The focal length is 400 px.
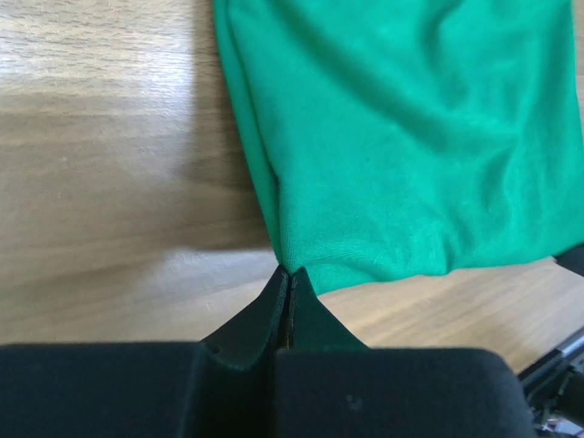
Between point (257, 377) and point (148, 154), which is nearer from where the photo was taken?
point (257, 377)

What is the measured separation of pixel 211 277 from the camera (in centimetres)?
18.6

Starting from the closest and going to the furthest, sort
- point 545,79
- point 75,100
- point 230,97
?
point 75,100 < point 230,97 < point 545,79

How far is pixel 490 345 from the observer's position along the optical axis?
0.37 metres

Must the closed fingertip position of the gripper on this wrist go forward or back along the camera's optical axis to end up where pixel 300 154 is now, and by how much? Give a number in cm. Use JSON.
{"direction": "forward", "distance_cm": 3.5}

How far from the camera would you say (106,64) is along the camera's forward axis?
144mm

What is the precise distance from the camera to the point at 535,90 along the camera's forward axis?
0.873 ft

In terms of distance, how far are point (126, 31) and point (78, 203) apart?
65 millimetres

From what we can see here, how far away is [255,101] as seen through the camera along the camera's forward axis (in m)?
0.17

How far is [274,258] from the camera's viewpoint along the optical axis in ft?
0.67

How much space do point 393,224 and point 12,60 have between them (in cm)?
17.5

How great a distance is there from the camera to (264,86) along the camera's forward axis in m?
0.17

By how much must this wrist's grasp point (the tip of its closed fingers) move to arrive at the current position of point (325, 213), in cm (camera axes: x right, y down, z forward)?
(1.5, -2.3, 3.8)

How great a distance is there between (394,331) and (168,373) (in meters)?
0.27

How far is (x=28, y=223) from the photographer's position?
0.14m

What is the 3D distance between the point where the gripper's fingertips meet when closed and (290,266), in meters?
0.009

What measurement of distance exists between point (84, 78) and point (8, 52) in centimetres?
2.2

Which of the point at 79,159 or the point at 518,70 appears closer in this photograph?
the point at 79,159

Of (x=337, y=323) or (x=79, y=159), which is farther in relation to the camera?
(x=79, y=159)

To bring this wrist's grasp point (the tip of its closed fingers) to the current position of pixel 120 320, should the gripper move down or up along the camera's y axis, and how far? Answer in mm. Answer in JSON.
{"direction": "down", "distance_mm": 22}

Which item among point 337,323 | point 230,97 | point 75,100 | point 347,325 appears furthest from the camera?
point 347,325

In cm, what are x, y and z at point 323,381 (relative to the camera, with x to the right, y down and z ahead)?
(0.3, 1.3, 3.1)

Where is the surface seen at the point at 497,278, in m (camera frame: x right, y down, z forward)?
(0.187, 0.054, 0.350)

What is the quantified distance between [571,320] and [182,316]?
20.54 inches

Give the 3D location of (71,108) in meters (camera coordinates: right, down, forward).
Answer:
(-0.077, -0.039, 0.141)

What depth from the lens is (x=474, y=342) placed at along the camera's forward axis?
1.144 feet

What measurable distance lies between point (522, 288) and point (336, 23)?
32.9cm
